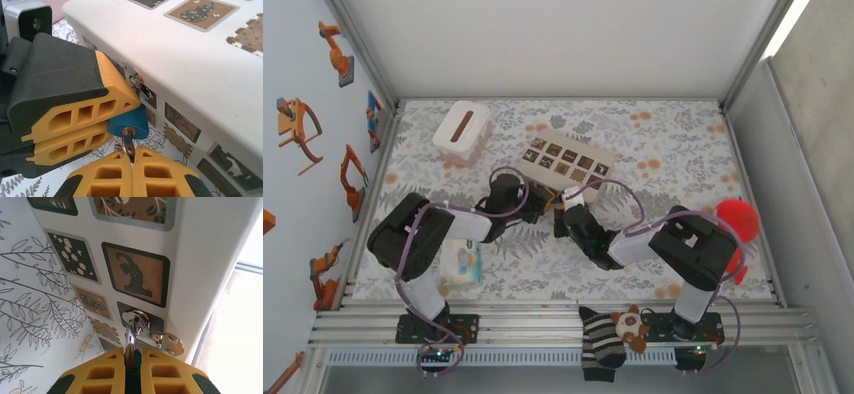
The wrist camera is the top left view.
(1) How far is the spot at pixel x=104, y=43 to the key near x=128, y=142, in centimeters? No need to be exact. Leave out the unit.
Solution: 7
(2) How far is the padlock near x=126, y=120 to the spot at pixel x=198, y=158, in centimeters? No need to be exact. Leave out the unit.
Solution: 7
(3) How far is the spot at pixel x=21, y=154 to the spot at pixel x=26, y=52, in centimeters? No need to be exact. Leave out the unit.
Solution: 5
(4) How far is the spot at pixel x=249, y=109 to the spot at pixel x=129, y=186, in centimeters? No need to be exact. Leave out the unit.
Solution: 6
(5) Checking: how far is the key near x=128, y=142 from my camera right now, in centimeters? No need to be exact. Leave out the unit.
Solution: 9
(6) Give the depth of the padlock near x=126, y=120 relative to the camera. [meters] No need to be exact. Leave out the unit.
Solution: 0.09
